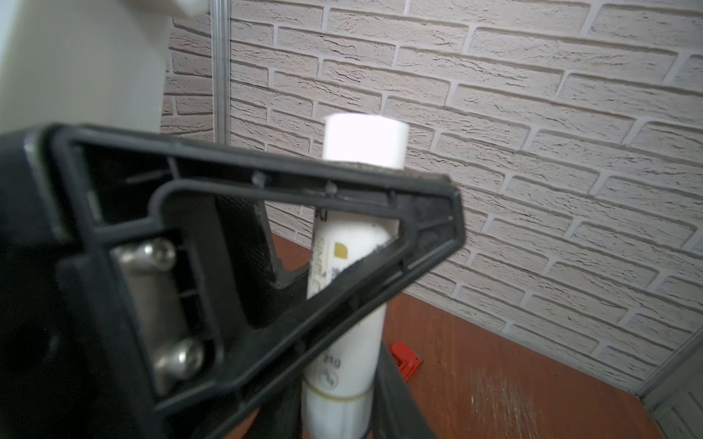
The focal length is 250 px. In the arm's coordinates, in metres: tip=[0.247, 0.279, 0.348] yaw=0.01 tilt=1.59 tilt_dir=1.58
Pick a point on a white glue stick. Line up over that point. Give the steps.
White glue stick: at (363, 146)
Going straight down, the gripper lands at: (333, 354)
Offset right in the image ≈ -0.005 m (as if seen from straight overhead; perspective puts the point's pixel right of the landing spot)
Offset up in the image ≈ -0.001 m
Image right, in the arm's axes = (cos(yaw), sin(yaw)) = (cos(0.01), sin(0.01)) = (1.000, 0.010)
Image up, in the arm's axes = (-sin(yaw), cos(yaw)) = (-0.010, 1.000)
Move = offset right × image right + offset up × image up = -0.005 × (1.000, 0.010) + (-0.001) × (-0.010, 1.000) = (-0.005, -0.001) m
New position = tip + move = (0.247, 0.279) + (-0.005, -0.001) = (0.242, 0.278) m
Distance to move = √((-0.005)² + (-0.001)²) = 0.005 m
Lined up before moving (within 0.02 m)? 0.005 < 0.02, so yes
